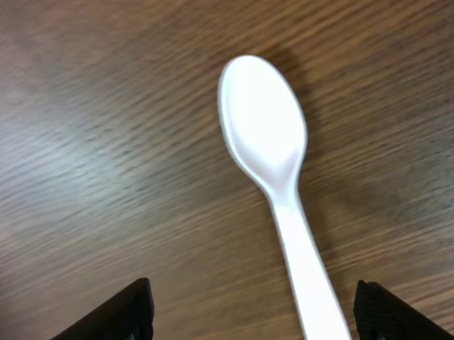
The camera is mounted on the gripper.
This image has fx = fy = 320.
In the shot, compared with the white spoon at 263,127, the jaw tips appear lower.
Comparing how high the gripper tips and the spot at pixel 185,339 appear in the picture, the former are higher.
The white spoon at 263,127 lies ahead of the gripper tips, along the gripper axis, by 56mm.
